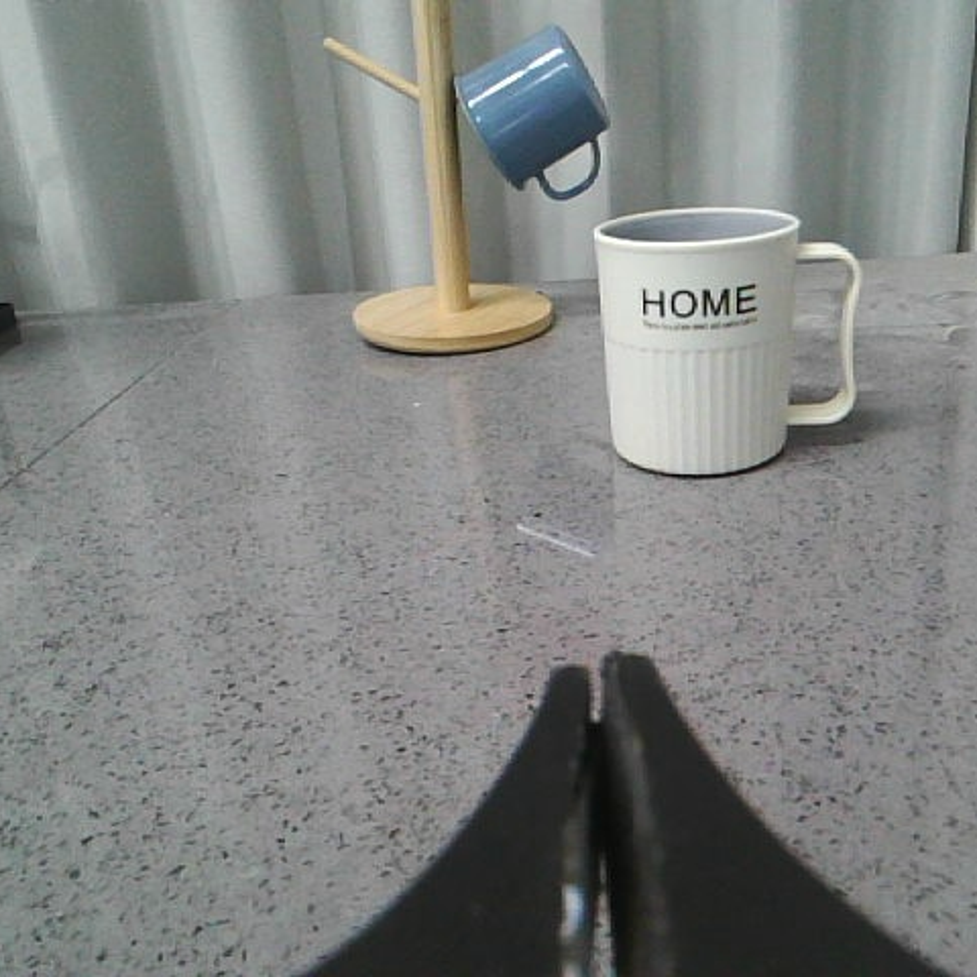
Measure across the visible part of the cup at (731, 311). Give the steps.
Actual size ≈ 11.8 cm
Opposite edges: (723, 208), (745, 469)
Apparent size = √((745 - 723)² + (469 - 208)²) = 262 px
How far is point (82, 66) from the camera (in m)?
0.709
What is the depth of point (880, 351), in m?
0.559
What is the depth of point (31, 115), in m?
0.706
